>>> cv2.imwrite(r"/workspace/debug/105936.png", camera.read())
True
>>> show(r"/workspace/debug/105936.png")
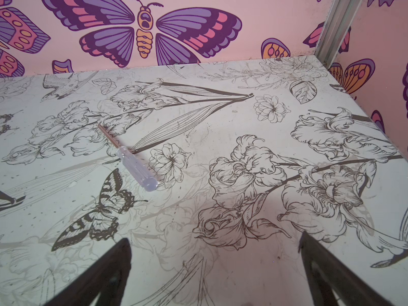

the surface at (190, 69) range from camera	36 cm.
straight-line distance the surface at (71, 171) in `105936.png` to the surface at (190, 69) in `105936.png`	27 cm.
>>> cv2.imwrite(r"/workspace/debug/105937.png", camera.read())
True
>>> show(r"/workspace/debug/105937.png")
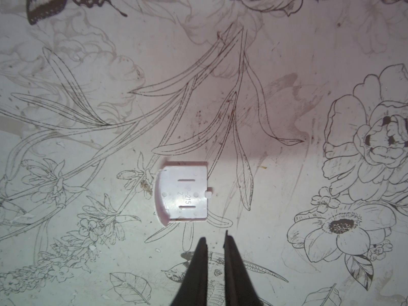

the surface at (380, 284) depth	17 cm.
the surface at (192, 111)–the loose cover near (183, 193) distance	6 cm.
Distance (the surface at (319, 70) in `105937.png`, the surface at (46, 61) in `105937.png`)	20 cm.
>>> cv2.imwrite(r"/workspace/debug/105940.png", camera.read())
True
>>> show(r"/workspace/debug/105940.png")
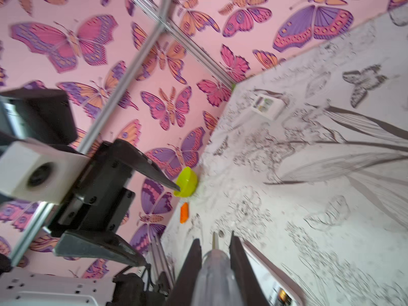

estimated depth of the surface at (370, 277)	18 cm.
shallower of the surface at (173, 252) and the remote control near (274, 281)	The remote control near (274, 281).
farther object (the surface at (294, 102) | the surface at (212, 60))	The surface at (212, 60).
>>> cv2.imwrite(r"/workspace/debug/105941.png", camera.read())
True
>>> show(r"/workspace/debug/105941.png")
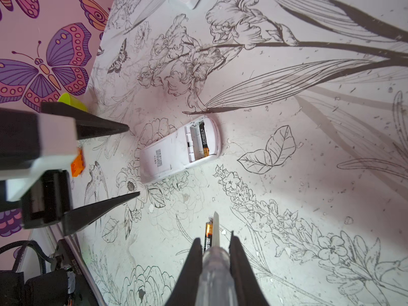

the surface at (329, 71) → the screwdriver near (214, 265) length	19 cm.
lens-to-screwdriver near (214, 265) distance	7 cm.
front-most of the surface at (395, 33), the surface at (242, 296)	The surface at (242, 296).
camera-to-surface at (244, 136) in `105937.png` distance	14 cm.
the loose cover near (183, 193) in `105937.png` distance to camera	15 cm.
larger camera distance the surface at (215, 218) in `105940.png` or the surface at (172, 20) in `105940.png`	The surface at (172, 20) in `105940.png`.
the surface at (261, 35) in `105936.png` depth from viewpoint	37 cm.
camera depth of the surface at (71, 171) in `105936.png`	23 cm.
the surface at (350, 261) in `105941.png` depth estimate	13 cm.
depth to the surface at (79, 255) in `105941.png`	39 cm.
